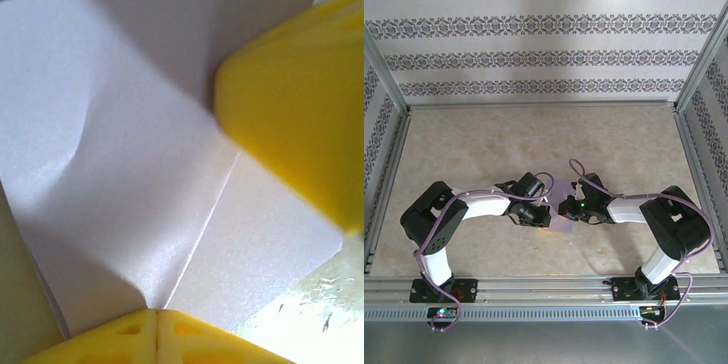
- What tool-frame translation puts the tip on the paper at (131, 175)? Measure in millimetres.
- 5 millimetres left; 40 millimetres up; 3 millimetres forward
